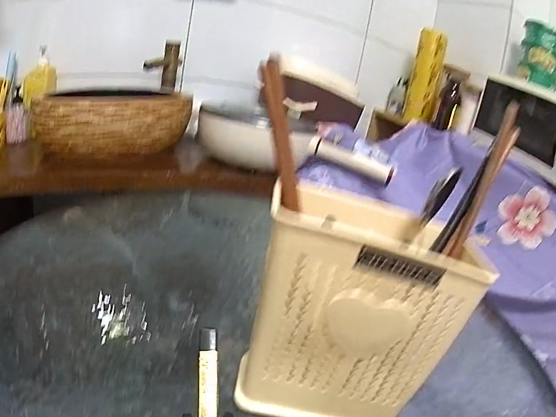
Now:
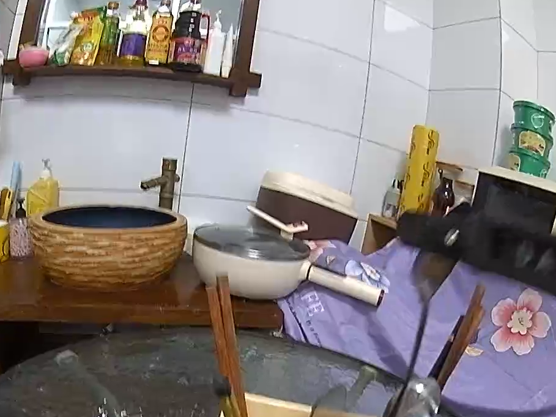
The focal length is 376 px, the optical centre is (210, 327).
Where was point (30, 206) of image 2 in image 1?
[27, 91]
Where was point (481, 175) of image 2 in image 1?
[489, 82]
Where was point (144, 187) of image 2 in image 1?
[146, 67]
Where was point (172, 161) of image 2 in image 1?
[175, 45]
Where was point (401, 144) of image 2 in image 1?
[408, 46]
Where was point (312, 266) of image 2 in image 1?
[321, 141]
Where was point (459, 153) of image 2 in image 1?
[467, 60]
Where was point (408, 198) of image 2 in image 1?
[413, 96]
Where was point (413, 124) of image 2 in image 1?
[421, 27]
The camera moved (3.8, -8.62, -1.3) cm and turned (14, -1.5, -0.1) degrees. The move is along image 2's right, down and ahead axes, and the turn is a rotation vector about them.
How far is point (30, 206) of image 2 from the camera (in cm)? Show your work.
Match in image 1: (27, 91)
Lens distortion: too large to triangulate
Estimated depth: about 97.9 cm
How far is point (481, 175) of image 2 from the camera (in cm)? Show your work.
Match in image 1: (489, 82)
Lens distortion: too large to triangulate
Estimated depth: about 83.4 cm
